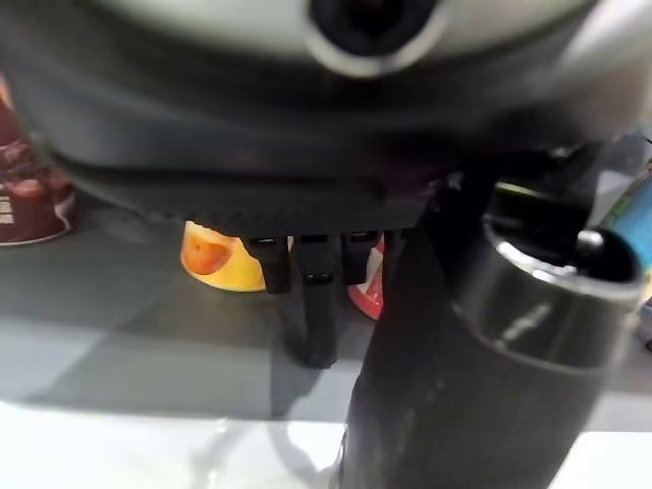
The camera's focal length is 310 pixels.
Q1. How far would I have to move to get from pixel <544, 462> to pixel <249, 427> in a straight line (inches)?
A1. 4.2in

Q2. Estimate the camera's range to pixel <544, 462>. Give it in inches.
A2. 2.4in

Q3. Determine whether pixel <213, 211> or pixel <249, 427> is closer to the camera.
A3. pixel <213, 211>

